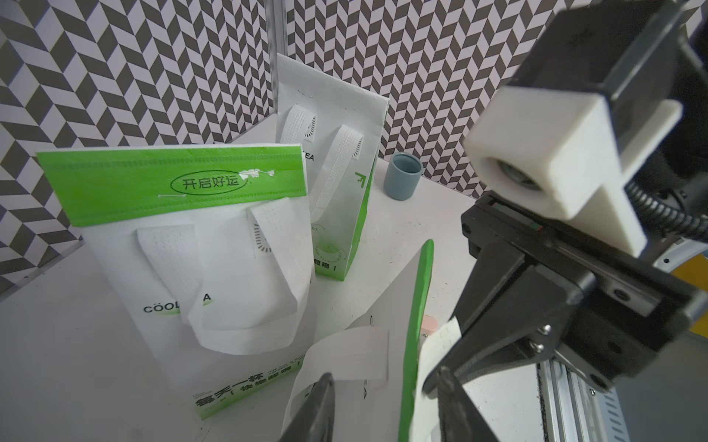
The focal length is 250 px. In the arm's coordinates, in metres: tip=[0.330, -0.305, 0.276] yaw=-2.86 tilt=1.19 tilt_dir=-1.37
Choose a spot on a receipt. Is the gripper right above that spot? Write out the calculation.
Receipt: pixel (435, 350)
Where the gripper would land: (333, 437)
Error right in the picture ≈ 0.026 m
Error up in the picture ≈ 0.012 m
Picture right, in the arm's axes = (cos(yaw), sin(yaw)) = (cos(-2.86), sin(-2.86)) = (-0.961, -0.278)
Picture up, in the arm's axes = (-sin(yaw), cos(yaw)) = (0.278, -0.961)
Move = error right × picture right + error up × picture up = 0.026 × (-0.961, -0.278) + 0.012 × (0.278, -0.961) = (-0.022, -0.019) m
New position = tip + move = (0.330, -0.305) + (-0.022, -0.019) = (0.308, -0.324) m
Length of the move = √((-0.022)² + (-0.019)²) = 0.029 m
Lined up (within 0.02 m)? 0.029 ≥ 0.02, so no
